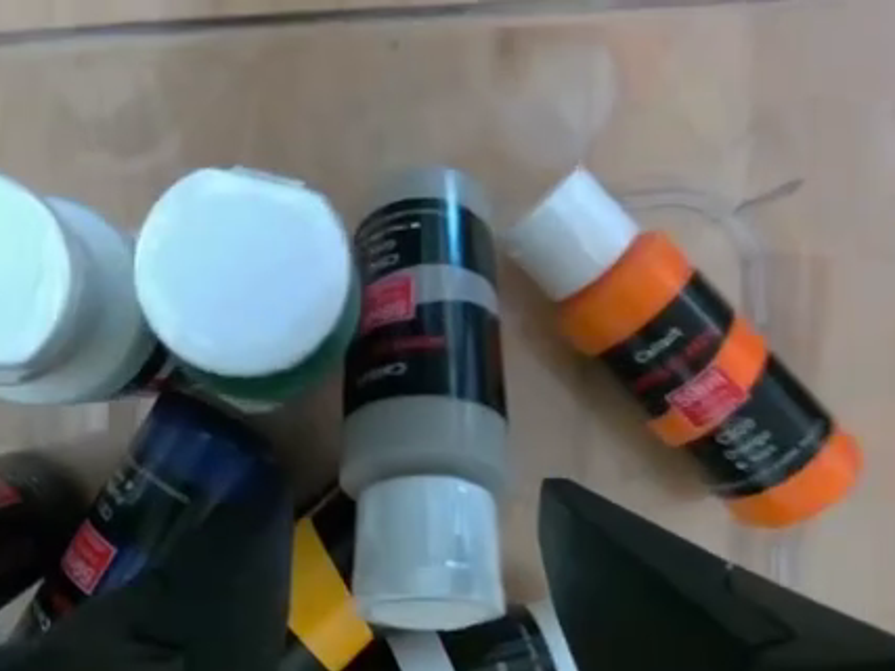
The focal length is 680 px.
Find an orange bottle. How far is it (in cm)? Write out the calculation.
Position in the image: (648, 317)
Edge pixels: (539, 205), (826, 506)
Apparent size = √((826 − 539)² + (506 − 205)²) = 416 px
True size ≈ 9.5 cm
Distance from the camera = focal length × true size ÷ apparent size = 680 × 9.5 ÷ 416 = 15.5 cm
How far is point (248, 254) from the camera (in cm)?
8.0
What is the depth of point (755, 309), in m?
0.188
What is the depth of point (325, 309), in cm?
8.1
